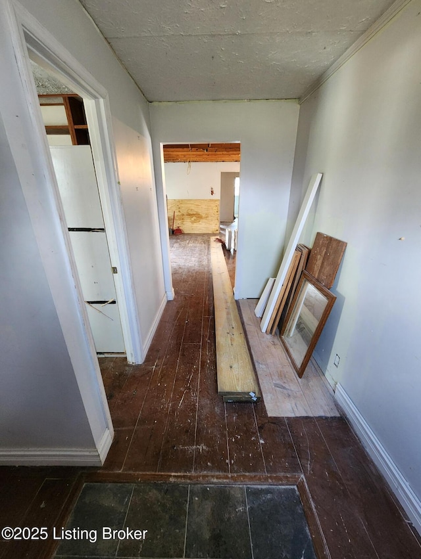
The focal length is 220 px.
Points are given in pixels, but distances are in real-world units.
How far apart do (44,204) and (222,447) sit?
5.44 feet

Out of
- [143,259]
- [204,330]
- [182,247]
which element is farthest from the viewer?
[182,247]

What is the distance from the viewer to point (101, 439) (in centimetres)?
135

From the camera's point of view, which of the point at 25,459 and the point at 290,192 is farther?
the point at 290,192

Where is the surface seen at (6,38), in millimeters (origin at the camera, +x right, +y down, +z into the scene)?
(-687, -812, 745)

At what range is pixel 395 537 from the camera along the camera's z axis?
1.04 m

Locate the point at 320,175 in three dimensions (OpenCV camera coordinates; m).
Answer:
(1.00, -0.95, 2.02)

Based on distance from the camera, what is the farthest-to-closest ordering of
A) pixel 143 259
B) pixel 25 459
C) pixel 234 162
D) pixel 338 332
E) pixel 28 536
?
pixel 234 162 → pixel 143 259 → pixel 338 332 → pixel 25 459 → pixel 28 536

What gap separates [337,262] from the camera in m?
1.73

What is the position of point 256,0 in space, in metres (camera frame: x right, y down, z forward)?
(0.24, -1.44, 1.15)

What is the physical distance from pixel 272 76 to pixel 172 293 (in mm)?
2745

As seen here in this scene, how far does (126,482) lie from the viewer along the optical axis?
1.25m

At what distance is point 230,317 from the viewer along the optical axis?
2.86 meters

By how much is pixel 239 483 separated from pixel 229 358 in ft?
3.22

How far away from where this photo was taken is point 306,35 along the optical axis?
1427 millimetres

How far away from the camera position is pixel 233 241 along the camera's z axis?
6102mm

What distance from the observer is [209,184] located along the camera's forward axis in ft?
27.7

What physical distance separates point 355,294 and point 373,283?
18 cm

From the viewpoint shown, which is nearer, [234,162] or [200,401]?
[200,401]

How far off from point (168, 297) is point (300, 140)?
265cm

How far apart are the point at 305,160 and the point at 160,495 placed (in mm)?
2998

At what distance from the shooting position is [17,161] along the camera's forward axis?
79 centimetres

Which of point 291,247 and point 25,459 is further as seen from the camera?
point 291,247
